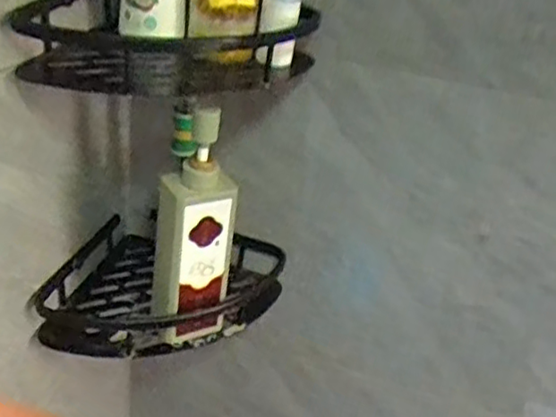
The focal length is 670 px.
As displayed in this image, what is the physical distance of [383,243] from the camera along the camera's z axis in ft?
2.53

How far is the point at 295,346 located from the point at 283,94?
1.112ft

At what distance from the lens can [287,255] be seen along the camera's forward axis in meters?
0.81

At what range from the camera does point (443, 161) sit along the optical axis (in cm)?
70.5

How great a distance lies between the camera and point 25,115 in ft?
1.97

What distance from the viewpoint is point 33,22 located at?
569 mm

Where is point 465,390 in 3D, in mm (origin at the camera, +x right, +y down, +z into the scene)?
(231, 225, 825)

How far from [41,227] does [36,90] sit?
0.502ft

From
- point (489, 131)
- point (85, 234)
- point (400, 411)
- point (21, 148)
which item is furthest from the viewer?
point (400, 411)

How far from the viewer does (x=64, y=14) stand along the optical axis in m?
0.60

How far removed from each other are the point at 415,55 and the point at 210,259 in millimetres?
290

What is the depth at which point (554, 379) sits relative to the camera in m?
0.78

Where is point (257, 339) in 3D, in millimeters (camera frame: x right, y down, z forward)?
(-27, 173, 882)

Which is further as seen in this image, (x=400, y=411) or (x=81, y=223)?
(x=400, y=411)

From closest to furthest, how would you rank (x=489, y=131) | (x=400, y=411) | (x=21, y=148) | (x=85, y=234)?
(x=21, y=148) → (x=489, y=131) → (x=85, y=234) → (x=400, y=411)

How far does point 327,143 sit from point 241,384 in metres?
0.39

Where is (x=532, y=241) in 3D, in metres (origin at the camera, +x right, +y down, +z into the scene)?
(0.274, 0.035, 0.722)

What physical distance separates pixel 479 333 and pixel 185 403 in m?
0.44

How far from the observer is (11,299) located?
2.139 feet

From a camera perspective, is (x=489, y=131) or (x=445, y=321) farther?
(x=445, y=321)

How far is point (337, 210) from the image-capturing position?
30.33 inches

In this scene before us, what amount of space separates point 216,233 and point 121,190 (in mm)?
210
